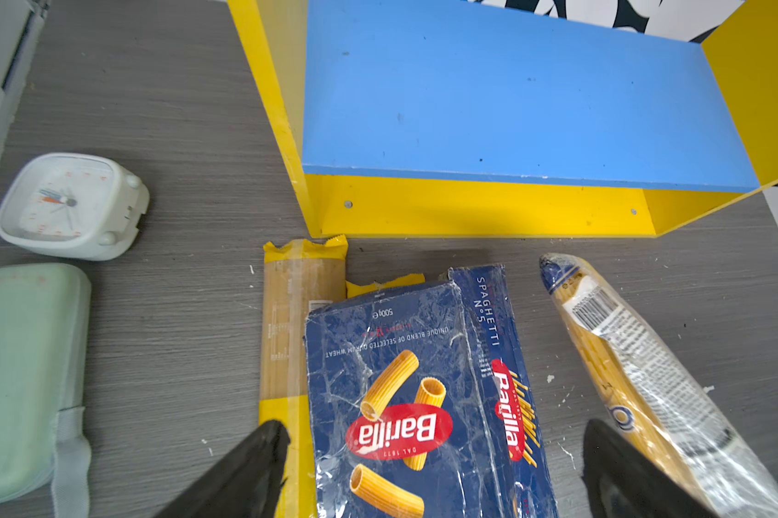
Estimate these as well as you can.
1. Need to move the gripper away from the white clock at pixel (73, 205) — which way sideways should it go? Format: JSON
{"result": "right"}
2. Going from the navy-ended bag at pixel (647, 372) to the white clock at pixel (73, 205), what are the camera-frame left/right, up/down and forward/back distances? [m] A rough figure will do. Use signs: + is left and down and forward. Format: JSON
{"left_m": 0.49, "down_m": -0.13, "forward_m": 0.06}
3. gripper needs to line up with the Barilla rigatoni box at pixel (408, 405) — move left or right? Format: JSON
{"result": "left"}
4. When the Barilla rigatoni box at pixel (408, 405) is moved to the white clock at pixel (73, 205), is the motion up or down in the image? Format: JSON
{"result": "up"}
